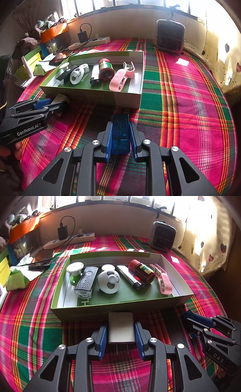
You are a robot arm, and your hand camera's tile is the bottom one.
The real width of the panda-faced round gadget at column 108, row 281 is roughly 3.9 centimeters.
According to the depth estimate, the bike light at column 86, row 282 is 14.0 centimeters from the camera.
